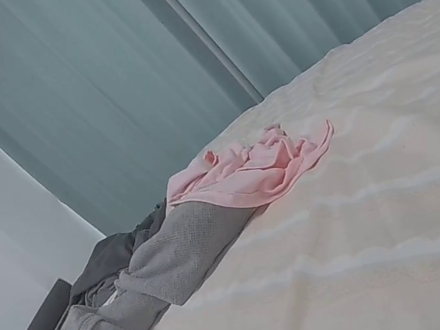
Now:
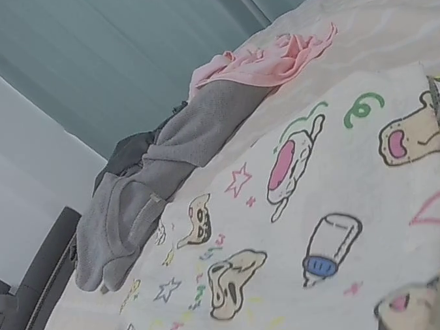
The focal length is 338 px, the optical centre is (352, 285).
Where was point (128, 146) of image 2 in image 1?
[108, 249]
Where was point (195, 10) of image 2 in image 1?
[186, 84]
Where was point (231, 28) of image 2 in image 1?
[223, 102]
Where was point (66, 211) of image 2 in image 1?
[60, 284]
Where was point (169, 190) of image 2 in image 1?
[144, 327]
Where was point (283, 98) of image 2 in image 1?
[272, 228]
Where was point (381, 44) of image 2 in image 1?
[395, 174]
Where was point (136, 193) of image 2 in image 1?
out of view
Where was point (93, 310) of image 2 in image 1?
out of view
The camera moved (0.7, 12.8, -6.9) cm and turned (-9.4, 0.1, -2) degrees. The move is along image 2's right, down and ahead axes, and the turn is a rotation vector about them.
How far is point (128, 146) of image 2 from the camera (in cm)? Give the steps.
In image 1: (108, 249)
Lens distortion: too large to triangulate
Depth by eye ~ 63.8 cm
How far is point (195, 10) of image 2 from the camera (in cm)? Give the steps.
In image 1: (186, 84)
Lens distortion: too large to triangulate
Depth by eye ~ 116.3 cm
